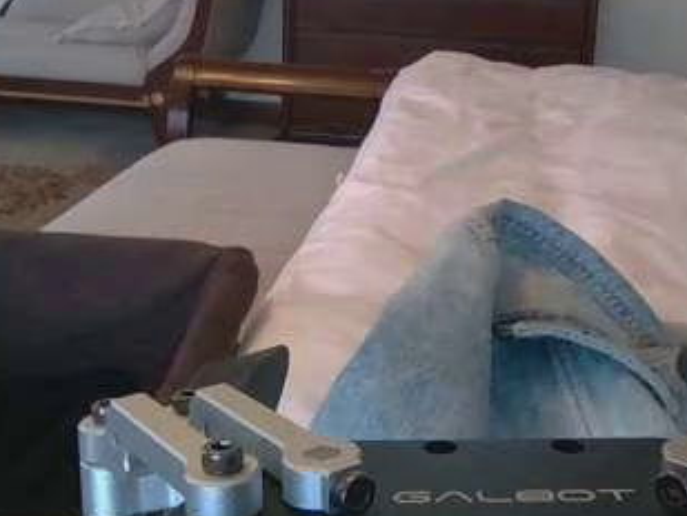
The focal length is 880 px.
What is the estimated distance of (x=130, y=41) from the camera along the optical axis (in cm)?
311.3

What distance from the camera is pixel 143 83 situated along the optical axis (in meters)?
3.087

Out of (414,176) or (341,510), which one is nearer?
(341,510)

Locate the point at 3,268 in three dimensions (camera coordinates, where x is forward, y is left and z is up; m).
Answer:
(0.649, 0.238, -0.005)

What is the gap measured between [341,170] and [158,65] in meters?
1.701

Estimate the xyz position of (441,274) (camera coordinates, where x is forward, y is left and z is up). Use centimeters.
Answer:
(41.9, -4.7, -0.7)

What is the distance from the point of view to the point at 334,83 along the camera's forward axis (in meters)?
1.771

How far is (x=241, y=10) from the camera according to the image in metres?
3.282

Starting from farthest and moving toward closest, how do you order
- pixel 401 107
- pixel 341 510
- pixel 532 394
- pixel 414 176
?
1. pixel 401 107
2. pixel 414 176
3. pixel 532 394
4. pixel 341 510

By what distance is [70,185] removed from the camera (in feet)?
9.498

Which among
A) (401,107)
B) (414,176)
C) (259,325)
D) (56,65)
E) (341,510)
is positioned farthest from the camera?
(56,65)

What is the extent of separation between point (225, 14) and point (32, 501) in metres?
2.753

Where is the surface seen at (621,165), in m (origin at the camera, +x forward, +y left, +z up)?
(1.012, -0.330, 0.109)

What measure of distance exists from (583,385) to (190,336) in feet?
0.741

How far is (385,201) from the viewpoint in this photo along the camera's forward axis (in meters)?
0.817

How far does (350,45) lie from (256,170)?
5.758 feet

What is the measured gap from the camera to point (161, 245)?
25.36 inches

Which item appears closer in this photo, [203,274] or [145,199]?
[203,274]

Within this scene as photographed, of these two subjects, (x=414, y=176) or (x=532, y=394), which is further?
(x=414, y=176)

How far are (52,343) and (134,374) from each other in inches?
2.42

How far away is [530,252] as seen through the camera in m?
0.538

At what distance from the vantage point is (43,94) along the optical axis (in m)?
3.149

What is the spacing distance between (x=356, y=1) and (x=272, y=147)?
1.607 m
